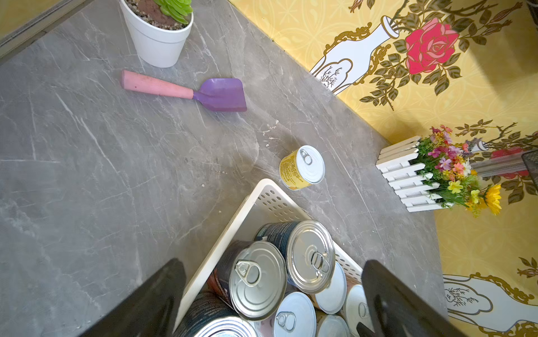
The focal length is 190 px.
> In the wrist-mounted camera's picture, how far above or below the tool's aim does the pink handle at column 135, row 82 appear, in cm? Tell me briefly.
Move 6.3 centimetres up.
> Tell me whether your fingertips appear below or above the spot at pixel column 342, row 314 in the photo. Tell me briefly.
In the photo, the fingertips are above the spot at pixel column 342, row 314.
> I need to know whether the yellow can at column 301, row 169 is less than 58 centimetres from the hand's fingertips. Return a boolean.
True
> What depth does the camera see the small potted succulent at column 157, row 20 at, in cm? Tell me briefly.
It's roughly 26.9 centimetres from the lens.
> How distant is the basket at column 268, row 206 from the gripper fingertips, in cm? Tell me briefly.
Something like 24.6 centimetres.
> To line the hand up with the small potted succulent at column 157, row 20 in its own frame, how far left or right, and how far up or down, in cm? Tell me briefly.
You'd move 16.2 centimetres left and 13.8 centimetres up.
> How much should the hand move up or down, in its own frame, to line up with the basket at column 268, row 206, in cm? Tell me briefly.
The gripper should go 13.1 centimetres down.
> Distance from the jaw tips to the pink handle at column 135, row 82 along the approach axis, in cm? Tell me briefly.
Around 23.6 centimetres forward.
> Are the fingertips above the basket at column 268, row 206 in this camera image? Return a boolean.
False.
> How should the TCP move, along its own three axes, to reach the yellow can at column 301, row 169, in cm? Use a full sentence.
The gripper should go 6.0 centimetres right, 8.3 centimetres down and 25.3 centimetres forward.
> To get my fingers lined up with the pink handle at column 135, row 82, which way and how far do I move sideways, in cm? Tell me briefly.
From here, 20.0 centimetres left.
